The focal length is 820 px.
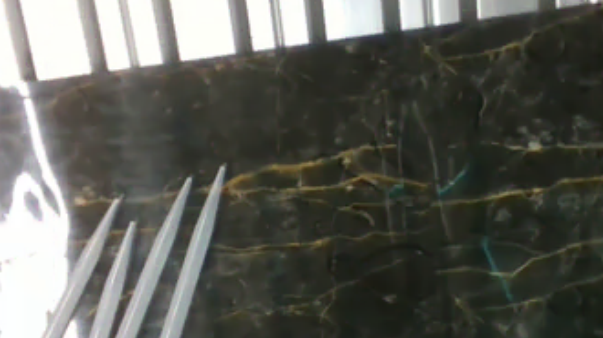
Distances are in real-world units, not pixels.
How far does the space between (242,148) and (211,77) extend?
0.042 meters

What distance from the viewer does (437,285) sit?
467 mm

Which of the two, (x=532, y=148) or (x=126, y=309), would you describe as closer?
(x=532, y=148)

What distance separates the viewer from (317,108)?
44.7 centimetres

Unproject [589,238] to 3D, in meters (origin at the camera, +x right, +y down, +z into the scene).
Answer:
(0.159, 0.038, 0.445)

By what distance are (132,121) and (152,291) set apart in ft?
0.333

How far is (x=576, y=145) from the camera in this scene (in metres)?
0.431

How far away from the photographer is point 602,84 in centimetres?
42.0

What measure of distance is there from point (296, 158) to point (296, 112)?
26 millimetres

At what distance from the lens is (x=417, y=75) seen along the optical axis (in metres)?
0.433

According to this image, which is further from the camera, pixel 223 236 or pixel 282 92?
pixel 223 236

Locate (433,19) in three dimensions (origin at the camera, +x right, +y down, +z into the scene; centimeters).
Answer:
(6.8, -7.8, 42.5)

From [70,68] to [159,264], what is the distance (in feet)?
0.391

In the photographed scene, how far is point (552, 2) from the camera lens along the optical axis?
0.414m

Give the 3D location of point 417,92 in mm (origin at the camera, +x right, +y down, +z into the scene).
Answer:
(62, -41, 436)

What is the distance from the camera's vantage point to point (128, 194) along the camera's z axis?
0.477m

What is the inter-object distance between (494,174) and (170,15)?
192mm

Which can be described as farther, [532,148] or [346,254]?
[346,254]

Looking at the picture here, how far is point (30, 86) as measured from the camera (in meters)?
0.467

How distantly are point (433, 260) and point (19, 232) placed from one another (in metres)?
0.239

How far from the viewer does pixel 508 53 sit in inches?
16.66
